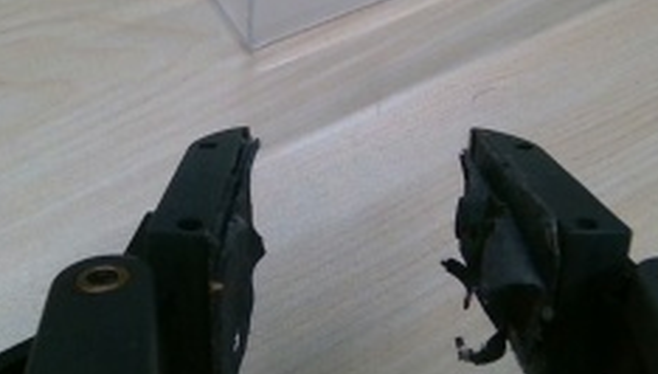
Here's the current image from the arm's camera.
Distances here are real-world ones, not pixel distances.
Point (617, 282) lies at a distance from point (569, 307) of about 0.6 cm.
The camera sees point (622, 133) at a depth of 18.3 cm.
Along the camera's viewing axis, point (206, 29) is 18.3 cm out.
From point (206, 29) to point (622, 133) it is 12.9 cm.
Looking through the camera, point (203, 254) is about 7.4 cm away.
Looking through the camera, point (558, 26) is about 20.2 cm away.
